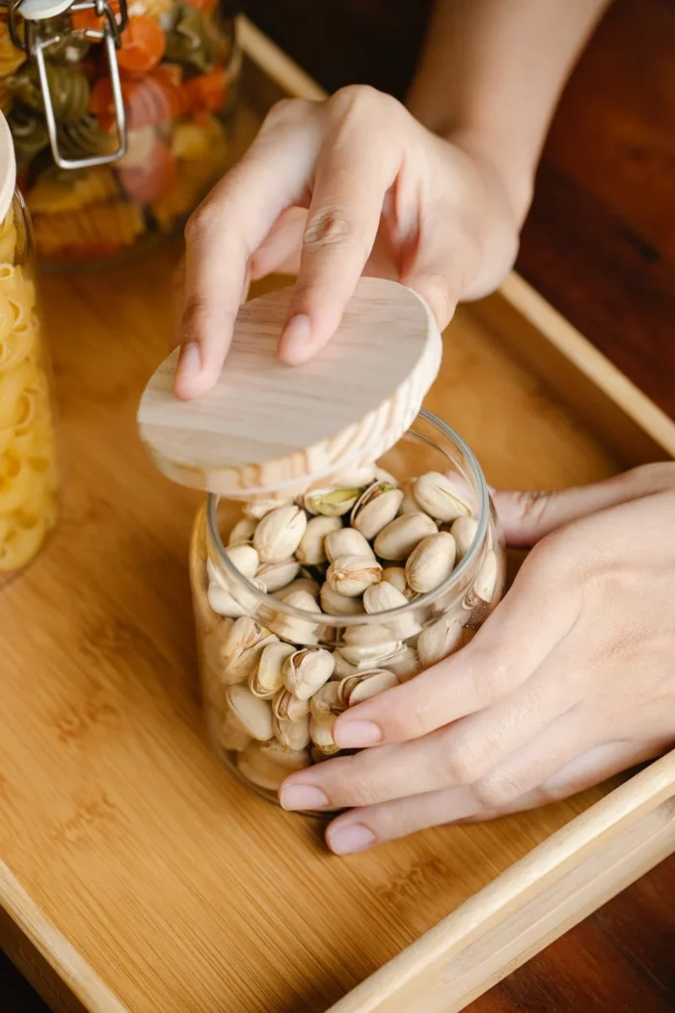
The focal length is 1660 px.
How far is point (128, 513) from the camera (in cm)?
57.2
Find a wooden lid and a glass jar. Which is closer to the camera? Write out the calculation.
Wooden lid: at (295, 399), depth ≈ 42.3 cm
Glass jar: at (354, 606), depth ≈ 47.9 cm
Depths: 42.3 < 47.9
Answer: wooden lid
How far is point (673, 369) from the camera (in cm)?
69.6
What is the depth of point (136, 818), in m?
0.506
